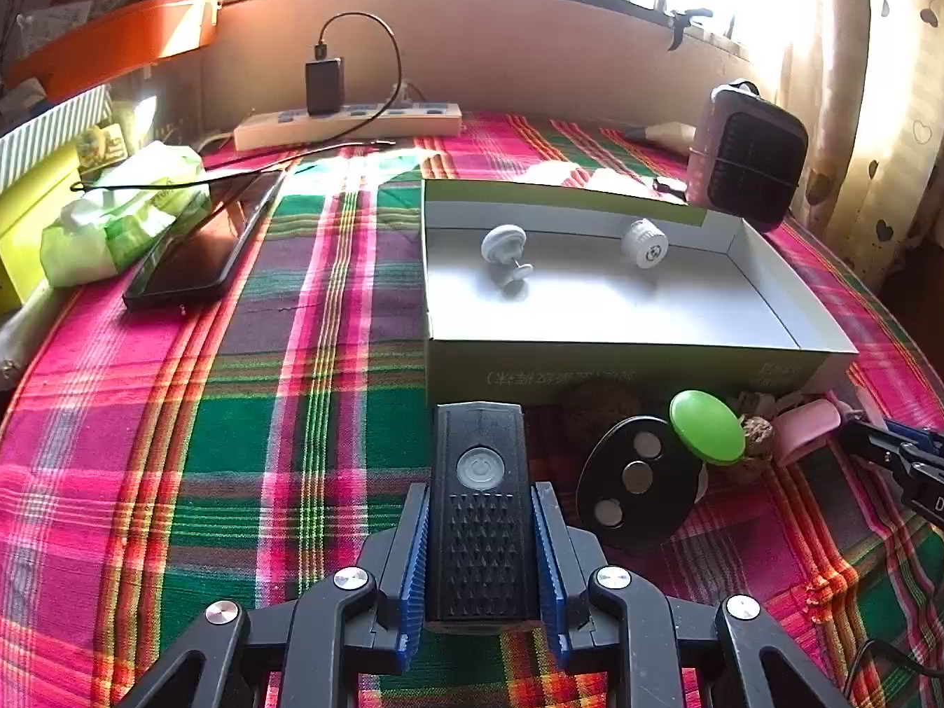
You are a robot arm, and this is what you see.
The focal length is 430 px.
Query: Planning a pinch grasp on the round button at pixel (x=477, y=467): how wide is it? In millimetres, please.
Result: 13 millimetres.
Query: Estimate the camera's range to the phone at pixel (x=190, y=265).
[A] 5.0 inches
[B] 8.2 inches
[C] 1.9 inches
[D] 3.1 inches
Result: B
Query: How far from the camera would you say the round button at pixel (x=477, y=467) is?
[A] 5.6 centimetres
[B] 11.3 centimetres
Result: B
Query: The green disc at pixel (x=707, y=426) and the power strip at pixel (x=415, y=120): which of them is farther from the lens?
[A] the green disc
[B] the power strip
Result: B
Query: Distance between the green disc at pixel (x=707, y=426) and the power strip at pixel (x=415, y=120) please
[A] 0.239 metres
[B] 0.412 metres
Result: B
